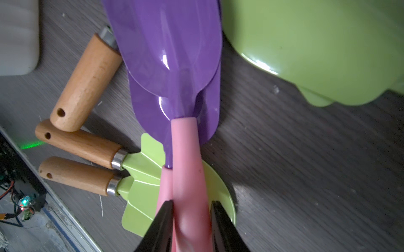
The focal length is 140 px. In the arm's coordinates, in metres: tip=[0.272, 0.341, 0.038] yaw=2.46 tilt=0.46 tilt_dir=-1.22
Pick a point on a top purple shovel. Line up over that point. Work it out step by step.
Top purple shovel: at (170, 54)
Where the gripper would land: (196, 207)
Gap right in the picture: about -0.021 m
Gap up in the picture: about 0.092 m
Picture right, in the arm's axes = (cos(yaw), sin(yaw)) = (cos(2.46), sin(2.46)) = (-0.777, 0.630)
Picture up, in the arm's axes = (-sin(yaw), cos(yaw)) = (-0.630, -0.777)
Move = gap right * picture right + gap up * picture up = -0.021 * (-0.777, 0.630) + 0.092 * (-0.630, -0.777) = (-0.042, -0.085) m
New position = tip + move = (0.272, 0.341) + (-0.042, -0.085) = (0.230, 0.256) m
Length of the move = sqrt((-0.042)^2 + (-0.085)^2) = 0.095 m
Lined up before the move (within 0.02 m)? 0.095 >= 0.02, so no
